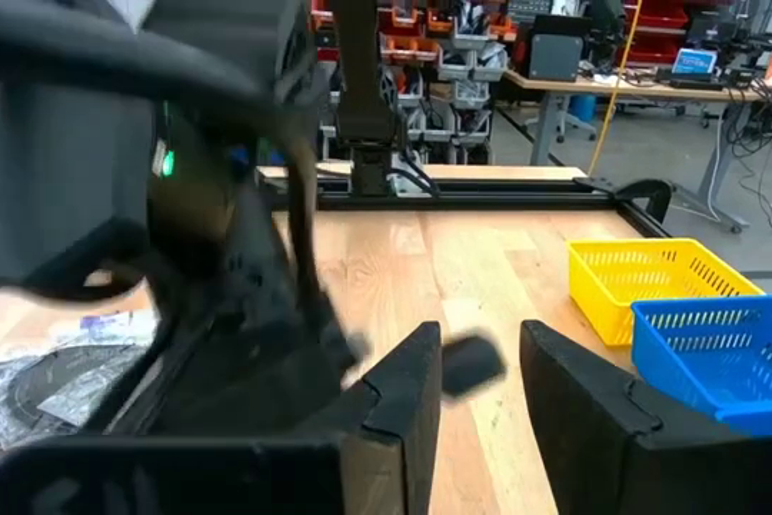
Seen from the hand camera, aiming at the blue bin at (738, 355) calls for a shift down.
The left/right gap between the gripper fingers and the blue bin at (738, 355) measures 10.4 inches right.
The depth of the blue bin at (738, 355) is 16.3 inches.
